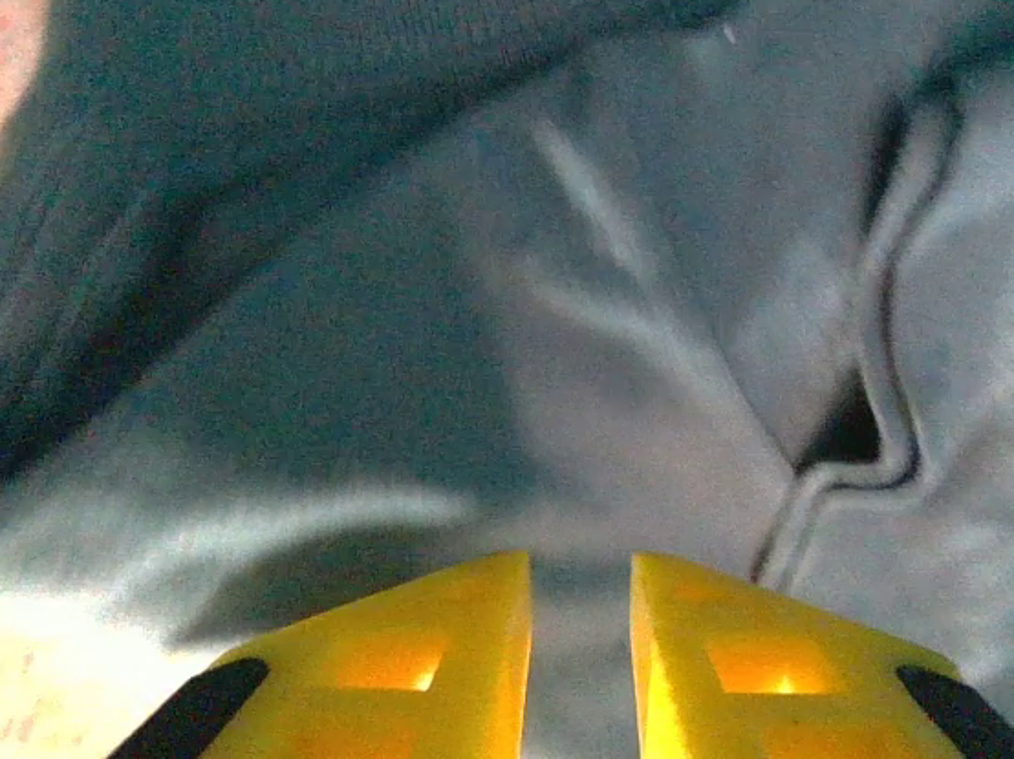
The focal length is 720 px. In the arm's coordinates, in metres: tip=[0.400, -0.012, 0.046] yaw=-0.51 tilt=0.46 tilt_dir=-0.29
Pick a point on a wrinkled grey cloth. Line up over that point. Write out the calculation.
Wrinkled grey cloth: at (577, 335)
Going straight down, the gripper lands at: (502, 471)
Gap right in the picture ≈ 0.014 m
Gap up in the picture ≈ 0.022 m
Picture right, in the arm's axes = (cos(yaw), sin(yaw)) = (cos(-0.51), sin(-0.51)) = (0.873, -0.488)
Picture up, in the arm's axes = (-sin(yaw), cos(yaw)) = (0.488, 0.873)
Move = gap right × picture right + gap up × picture up = 0.014 × (0.873, -0.488) + 0.022 × (0.488, 0.873) = (0.023, 0.012) m
Goal = tip + move = (0.400, -0.012) + (0.023, 0.012) = (0.423, 0.000) m
Length of the move = √(0.023² + 0.012²) = 0.026 m
Lined up before the move (within 0.02 m)? 0.026 ≥ 0.02, so no
